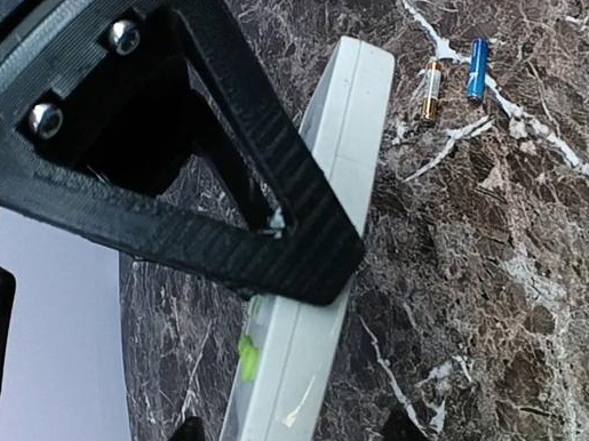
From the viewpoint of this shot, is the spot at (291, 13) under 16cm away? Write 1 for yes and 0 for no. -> 0
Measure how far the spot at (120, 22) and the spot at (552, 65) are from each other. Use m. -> 0.230m.
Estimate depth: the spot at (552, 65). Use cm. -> 18.6cm.
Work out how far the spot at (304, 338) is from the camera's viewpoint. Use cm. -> 7.4cm.
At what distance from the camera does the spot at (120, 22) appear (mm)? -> 65mm.
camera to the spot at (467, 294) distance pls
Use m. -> 0.209m.
